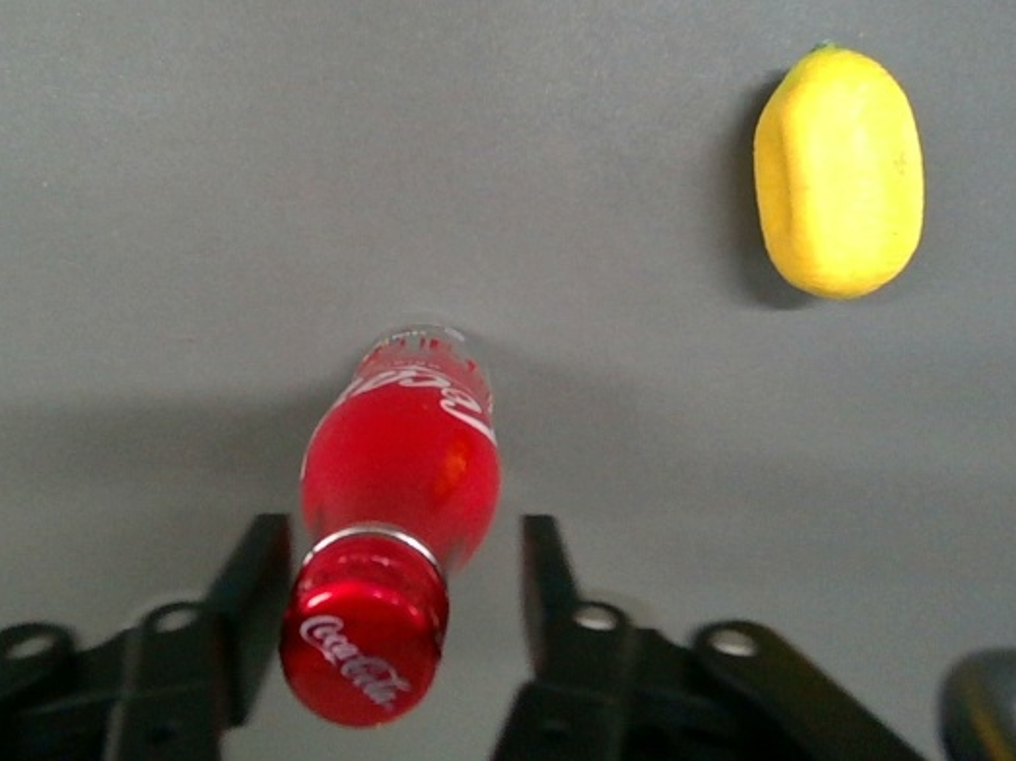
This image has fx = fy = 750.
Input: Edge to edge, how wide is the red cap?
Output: 2.6 centimeters
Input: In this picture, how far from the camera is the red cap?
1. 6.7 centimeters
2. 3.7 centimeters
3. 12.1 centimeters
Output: 3
